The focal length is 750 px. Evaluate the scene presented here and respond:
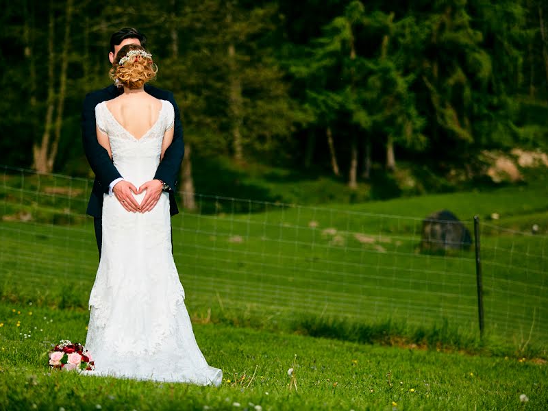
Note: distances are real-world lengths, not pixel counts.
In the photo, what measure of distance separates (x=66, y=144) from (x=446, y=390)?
31.9 metres

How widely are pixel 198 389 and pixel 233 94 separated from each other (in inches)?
921

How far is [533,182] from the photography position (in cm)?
3406

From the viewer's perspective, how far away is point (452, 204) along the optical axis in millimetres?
28593

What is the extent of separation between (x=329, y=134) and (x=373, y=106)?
3081mm

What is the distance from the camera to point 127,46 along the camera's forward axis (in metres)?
5.53

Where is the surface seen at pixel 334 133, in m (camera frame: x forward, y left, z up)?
(38.30, -3.08, 3.64)

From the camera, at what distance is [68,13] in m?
28.3

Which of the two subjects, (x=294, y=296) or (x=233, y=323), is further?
(x=294, y=296)

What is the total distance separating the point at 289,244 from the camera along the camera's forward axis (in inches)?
839

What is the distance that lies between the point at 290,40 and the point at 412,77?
22.9 feet

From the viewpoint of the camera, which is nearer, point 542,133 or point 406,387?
point 406,387

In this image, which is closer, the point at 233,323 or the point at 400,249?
the point at 233,323

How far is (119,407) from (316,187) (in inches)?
1166

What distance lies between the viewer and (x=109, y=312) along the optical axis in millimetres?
5653

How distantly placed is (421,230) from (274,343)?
1498 centimetres

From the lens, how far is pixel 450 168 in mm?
36637

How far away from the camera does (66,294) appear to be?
32.5 feet

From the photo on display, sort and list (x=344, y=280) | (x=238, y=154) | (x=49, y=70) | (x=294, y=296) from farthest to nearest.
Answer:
(x=238, y=154)
(x=49, y=70)
(x=344, y=280)
(x=294, y=296)

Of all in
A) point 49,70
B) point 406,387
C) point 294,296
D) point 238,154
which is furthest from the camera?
point 238,154

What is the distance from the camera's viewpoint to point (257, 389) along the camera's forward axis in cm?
513

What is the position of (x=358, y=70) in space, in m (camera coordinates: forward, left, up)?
(32.47, -3.65, 5.83)

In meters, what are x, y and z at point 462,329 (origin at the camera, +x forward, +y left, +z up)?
(9.99, -2.49, -1.64)
